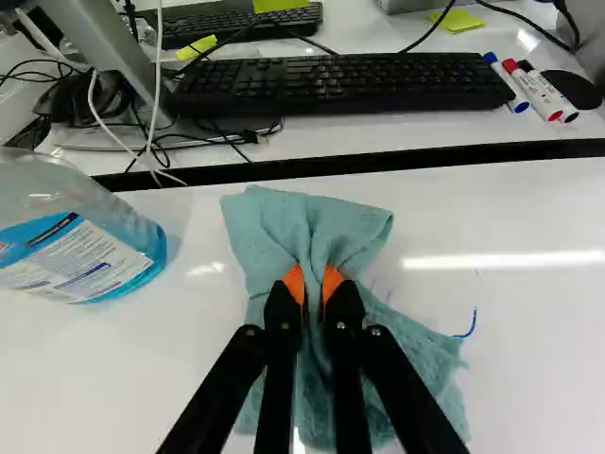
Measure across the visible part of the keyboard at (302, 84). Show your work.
Real size ≈ 42.9 cm
Edge pixels: (176, 88), (501, 80)
Size in pixels = √((501 − 176)² + (88 − 80)²) = 325 px
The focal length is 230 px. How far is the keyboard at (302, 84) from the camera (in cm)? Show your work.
Distance from the camera = focal length × real size / size in pixels = 230 × 42.9 / 325 = 30.4 cm
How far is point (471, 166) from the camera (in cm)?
26.3
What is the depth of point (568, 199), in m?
0.234
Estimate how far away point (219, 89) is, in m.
0.300
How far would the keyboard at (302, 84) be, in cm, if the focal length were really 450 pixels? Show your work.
Distance from the camera = focal length × real size / size in pixels = 450 × 42.9 / 325 = 59.4 cm
